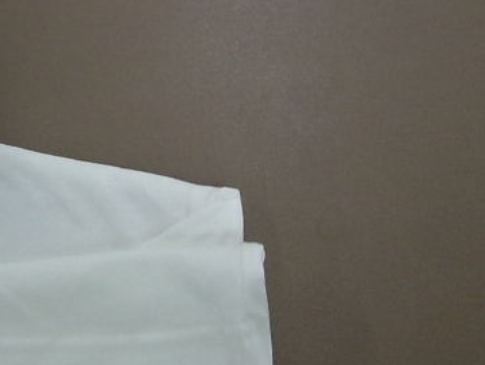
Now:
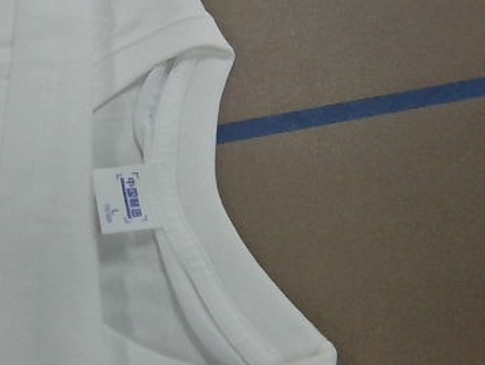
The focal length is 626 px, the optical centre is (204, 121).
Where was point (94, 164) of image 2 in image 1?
out of view
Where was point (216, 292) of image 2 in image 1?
out of view
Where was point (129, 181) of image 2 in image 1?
out of view
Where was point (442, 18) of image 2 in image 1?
[349, 305]
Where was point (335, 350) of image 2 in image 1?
out of view
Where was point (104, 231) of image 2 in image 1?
out of view
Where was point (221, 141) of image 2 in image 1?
out of view
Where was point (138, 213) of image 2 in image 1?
out of view
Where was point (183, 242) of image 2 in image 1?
out of view
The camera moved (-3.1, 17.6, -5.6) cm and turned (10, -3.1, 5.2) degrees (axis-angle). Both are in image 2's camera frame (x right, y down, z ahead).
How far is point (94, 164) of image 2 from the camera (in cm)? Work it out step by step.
Same point in image 1: out of view, so can't triangulate
Depth ~ 27.3 cm
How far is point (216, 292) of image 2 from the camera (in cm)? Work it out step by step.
Same point in image 1: out of view, so can't triangulate
Depth ~ 23.9 cm
